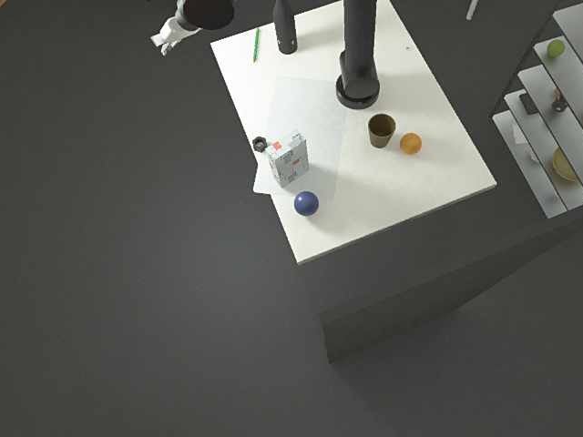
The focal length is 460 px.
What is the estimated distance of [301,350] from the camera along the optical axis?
6.571 feet

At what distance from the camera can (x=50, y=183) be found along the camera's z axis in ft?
7.845

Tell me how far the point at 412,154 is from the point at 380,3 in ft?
1.844

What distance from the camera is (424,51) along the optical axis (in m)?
2.485

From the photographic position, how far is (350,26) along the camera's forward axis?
3.531 feet

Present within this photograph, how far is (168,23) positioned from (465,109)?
69.96 inches

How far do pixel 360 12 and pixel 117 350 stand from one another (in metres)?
1.730

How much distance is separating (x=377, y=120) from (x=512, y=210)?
3.985 feet

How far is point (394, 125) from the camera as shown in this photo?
122.5 centimetres

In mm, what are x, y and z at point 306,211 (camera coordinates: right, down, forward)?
(40, -18, 1192)

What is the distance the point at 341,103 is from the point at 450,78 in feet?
4.389

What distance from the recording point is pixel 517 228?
2.100 metres

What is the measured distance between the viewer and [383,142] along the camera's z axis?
124.9 cm

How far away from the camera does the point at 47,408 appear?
6.628 feet

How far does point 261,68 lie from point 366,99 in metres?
0.342

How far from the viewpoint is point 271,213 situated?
2.234m

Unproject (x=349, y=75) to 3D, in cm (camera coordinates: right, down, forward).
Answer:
(15.6, -38.4, 123.2)

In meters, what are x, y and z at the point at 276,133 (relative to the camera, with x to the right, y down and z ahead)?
(-0.041, -0.244, 1.336)
